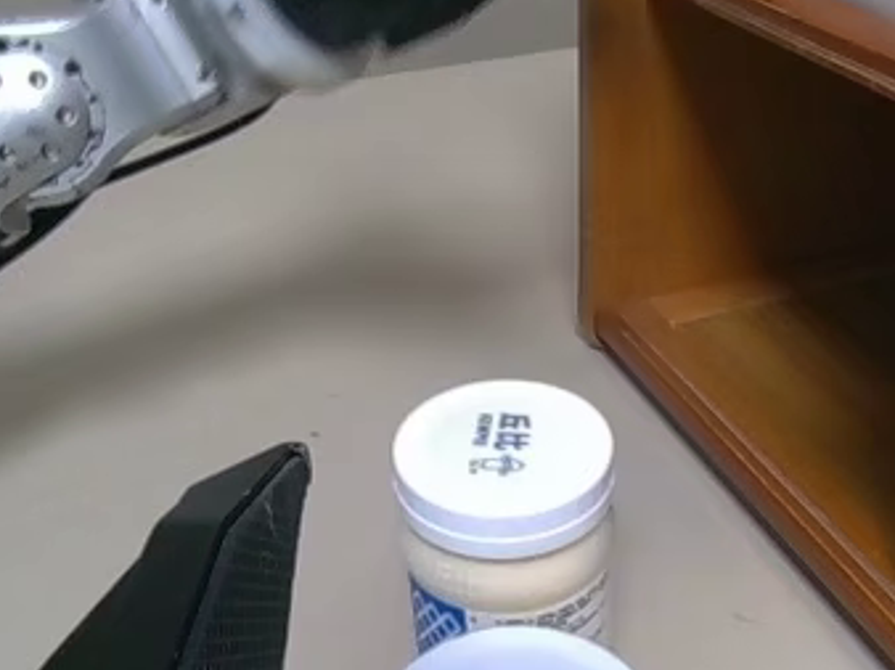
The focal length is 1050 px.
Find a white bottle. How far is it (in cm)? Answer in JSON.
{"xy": [501, 462], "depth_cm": 24.7}
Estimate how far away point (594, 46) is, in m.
0.37
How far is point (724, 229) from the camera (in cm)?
42.7
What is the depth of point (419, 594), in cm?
26.2
